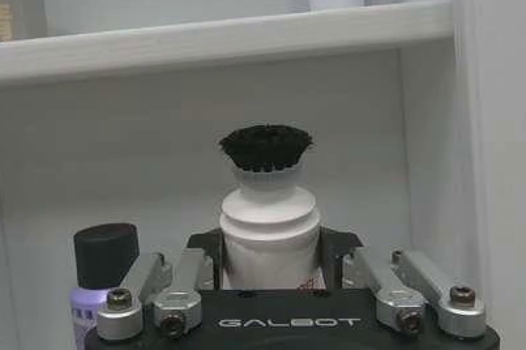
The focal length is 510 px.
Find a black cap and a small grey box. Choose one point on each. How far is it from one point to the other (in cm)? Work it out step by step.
Black cap: at (106, 247), depth: about 25.6 cm
Small grey box: at (1, 1), depth: about 26.0 cm
Offset across the image: about 13.6 cm
Depth offset = 26.0 - 25.6 = 0.4 cm
Straight-line distance = sqrt(offset across the image^2 + depth offset^2) = sqrt(13.6^2 + 0.4^2) = 13.6 cm
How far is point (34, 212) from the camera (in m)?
0.311
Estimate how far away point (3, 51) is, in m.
0.224
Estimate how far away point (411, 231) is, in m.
0.318
